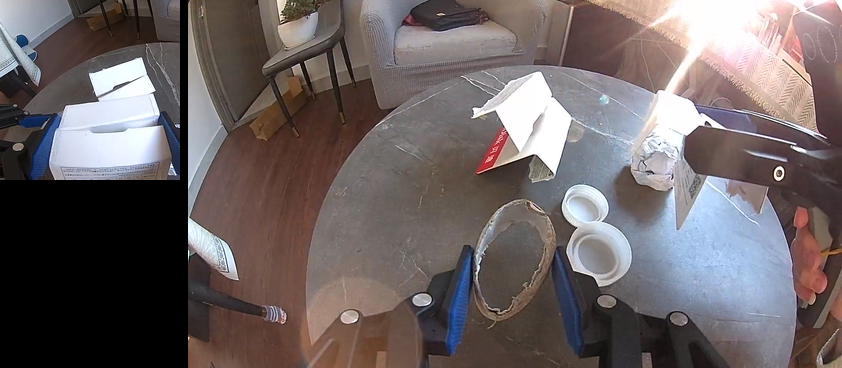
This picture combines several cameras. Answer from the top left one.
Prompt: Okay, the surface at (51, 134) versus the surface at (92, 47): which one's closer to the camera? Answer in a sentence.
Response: The surface at (51, 134) is closer to the camera.

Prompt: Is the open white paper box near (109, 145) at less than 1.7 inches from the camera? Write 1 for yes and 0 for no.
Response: 0

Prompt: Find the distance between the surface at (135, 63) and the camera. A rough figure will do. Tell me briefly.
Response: 8 inches or so.

